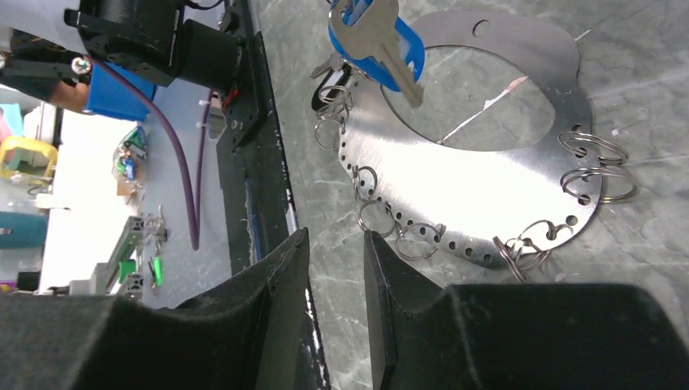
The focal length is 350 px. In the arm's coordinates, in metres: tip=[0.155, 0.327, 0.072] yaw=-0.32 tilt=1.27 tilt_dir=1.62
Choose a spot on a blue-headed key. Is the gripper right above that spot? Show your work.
Blue-headed key: at (374, 40)
Where the gripper would land: (426, 245)
Error right in the picture ≈ 0.044 m, after correcting for the viewing angle (in raw pixels, the point is left of the landing spot)
Error up in the picture ≈ 0.061 m
Picture right, in the arm's axes = (cos(yaw), sin(yaw)) = (cos(-0.32), sin(-0.32)) = (0.949, -0.315)
Picture up, in the arm's axes = (-sin(yaw), cos(yaw)) = (0.315, 0.949)
Move = error right · picture right + error up · picture up = 0.044 · (0.949, -0.315) + 0.061 · (0.315, 0.949) = (0.061, 0.044) m
New position = tip + move = (0.155, 0.327) + (0.061, 0.044) = (0.216, 0.371) m
Distance to move = √(0.061² + 0.044²) = 0.075 m
Lined up (within 0.02 m)? 0.075 ≥ 0.02, so no
